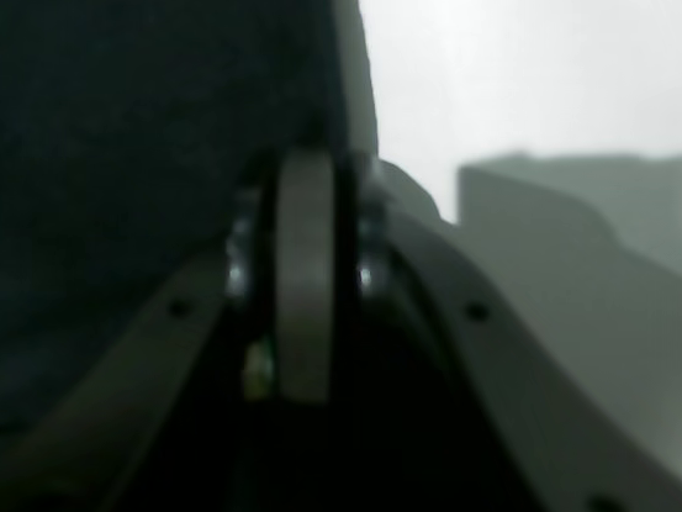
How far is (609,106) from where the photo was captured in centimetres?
13.6

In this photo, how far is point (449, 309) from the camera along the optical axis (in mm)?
85

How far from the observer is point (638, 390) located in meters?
0.144

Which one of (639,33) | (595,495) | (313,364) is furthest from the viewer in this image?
(639,33)

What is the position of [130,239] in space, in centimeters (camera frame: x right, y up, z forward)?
(-4.5, 0.3, 14.5)

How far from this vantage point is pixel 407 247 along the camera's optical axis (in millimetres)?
99

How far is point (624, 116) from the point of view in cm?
13.6

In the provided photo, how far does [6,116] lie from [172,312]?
86 millimetres

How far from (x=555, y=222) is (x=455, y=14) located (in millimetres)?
48

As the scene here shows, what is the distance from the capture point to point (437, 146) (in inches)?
5.65

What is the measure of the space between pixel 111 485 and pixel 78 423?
0.035 feet

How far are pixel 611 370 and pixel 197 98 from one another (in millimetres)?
104

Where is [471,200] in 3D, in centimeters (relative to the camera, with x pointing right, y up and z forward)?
(2.8, 1.2, 14.5)

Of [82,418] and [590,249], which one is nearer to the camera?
[82,418]

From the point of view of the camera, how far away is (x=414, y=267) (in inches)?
3.70

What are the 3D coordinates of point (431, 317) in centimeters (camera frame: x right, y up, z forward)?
(1.2, -0.8, 8.7)

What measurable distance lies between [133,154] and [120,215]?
1.3 cm

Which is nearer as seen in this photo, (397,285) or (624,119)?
(397,285)

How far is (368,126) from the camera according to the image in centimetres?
14.0

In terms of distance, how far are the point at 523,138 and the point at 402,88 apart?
0.089ft

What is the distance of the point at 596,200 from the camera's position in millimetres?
140

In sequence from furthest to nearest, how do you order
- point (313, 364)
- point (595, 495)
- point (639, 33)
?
point (639, 33), point (313, 364), point (595, 495)
